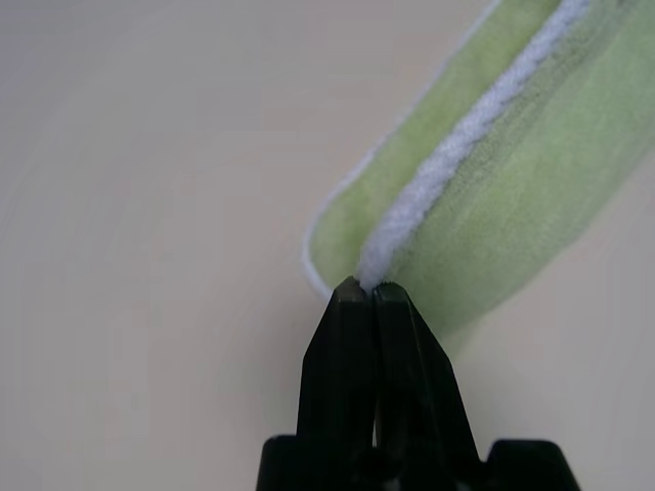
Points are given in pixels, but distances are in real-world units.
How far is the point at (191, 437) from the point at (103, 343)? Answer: The direct distance between the point at (191, 437) and the point at (103, 343) works out to 91 millimeters.
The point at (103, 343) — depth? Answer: In camera coordinates, the point at (103, 343) has a depth of 265 millimeters.
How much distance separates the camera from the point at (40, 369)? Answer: The point at (40, 369) sits 272 millimeters from the camera.
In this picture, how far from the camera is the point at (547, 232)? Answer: From the viewpoint of this photo, the point at (547, 232) is 195 millimeters away.
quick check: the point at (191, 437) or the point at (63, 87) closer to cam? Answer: Between the point at (63, 87) and the point at (191, 437), the nearer to the camera turns out to be the point at (191, 437).
